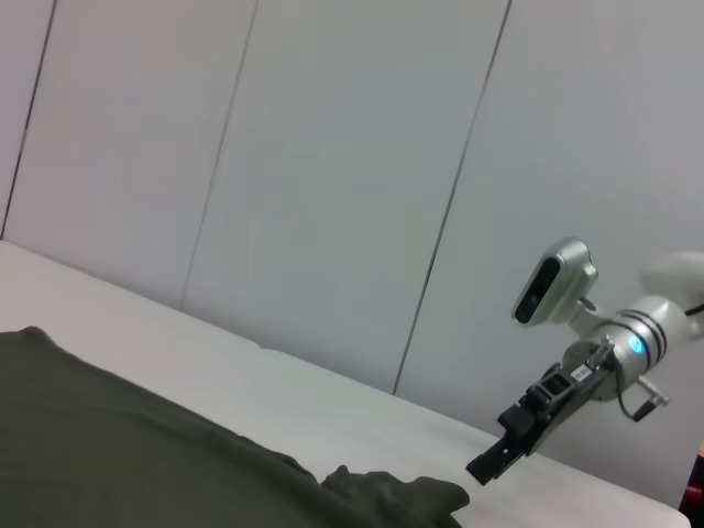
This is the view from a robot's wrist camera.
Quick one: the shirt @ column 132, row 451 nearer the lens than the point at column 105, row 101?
yep

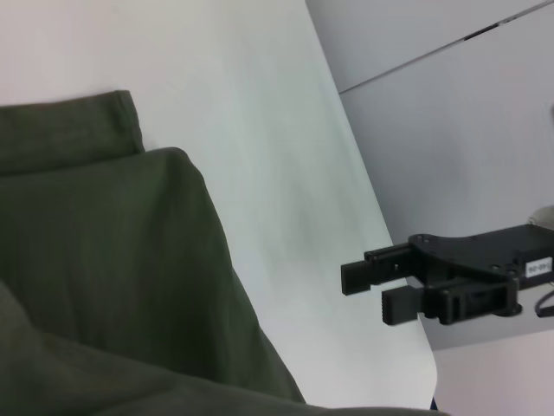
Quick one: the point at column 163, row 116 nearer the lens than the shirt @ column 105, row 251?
nope

